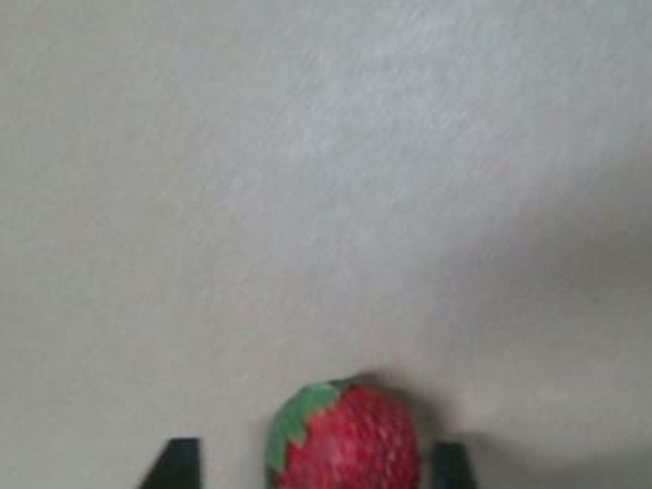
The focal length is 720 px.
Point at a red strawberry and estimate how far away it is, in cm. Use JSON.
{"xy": [344, 456], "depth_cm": 14.8}
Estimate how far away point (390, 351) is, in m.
0.165
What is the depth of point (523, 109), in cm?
15.1
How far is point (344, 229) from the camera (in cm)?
16.6
